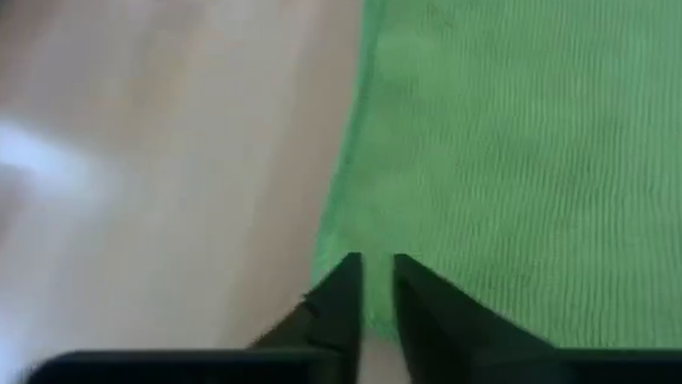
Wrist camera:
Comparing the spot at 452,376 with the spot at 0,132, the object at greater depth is the spot at 0,132.
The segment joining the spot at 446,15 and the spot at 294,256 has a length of 11.7 centimeters.
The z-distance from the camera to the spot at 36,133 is 18.2 centimeters.
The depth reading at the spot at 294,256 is 14.9 centimeters.
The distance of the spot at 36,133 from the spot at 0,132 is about 2.0 centimeters.
